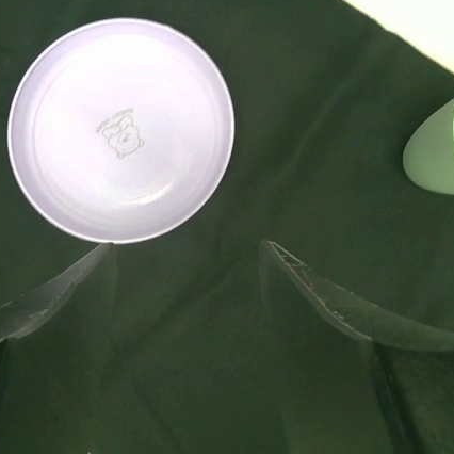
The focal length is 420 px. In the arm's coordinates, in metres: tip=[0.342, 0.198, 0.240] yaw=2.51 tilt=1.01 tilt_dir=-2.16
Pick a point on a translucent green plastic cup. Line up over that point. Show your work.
Translucent green plastic cup: at (440, 161)
Spot straight below the gripper: (203, 254)
Gap right in the picture ≈ 0.173 m
Gap up in the picture ≈ 0.066 m
Picture right, in the arm's axes = (cos(yaw), sin(yaw)) = (cos(2.51), sin(2.51)) = (-0.807, 0.590)
Picture up, in the arm's axes = (-sin(yaw), cos(yaw)) = (-0.590, -0.807)
Move = gap right · picture right + gap up · picture up = 0.173 · (-0.807, 0.590) + 0.066 · (-0.590, -0.807) = (-0.179, 0.049) m
New position = tip + move = (0.342, 0.198) + (-0.179, 0.049) = (0.163, 0.247) m
Distance to move = √((-0.179)² + 0.049²) = 0.186 m
Lined up before the move (within 0.02 m)? 0.186 ≥ 0.02, so no
